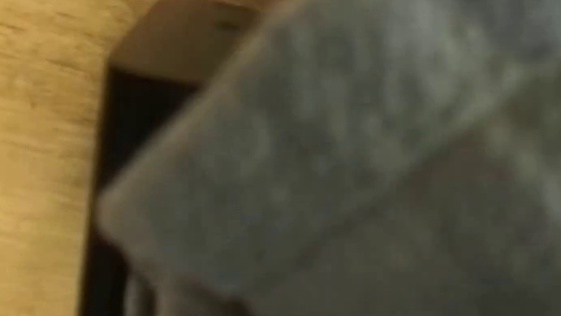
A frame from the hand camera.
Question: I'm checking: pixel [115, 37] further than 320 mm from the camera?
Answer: no

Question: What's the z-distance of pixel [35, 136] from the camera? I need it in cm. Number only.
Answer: 21.4

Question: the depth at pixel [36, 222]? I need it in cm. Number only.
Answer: 22.3

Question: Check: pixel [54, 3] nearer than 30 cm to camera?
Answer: yes

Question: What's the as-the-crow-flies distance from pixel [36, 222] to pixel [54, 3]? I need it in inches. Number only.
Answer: 3.0

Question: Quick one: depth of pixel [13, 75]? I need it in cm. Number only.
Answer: 20.7

